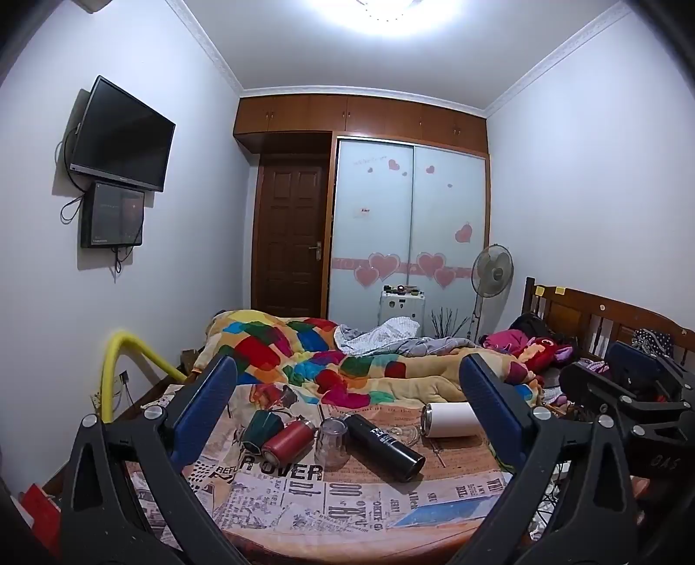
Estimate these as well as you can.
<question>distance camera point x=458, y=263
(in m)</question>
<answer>2.40 m</answer>
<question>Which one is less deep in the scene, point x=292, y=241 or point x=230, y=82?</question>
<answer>point x=230, y=82</answer>
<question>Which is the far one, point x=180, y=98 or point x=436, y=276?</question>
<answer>point x=436, y=276</answer>
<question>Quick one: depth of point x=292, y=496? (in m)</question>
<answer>0.35 m</answer>
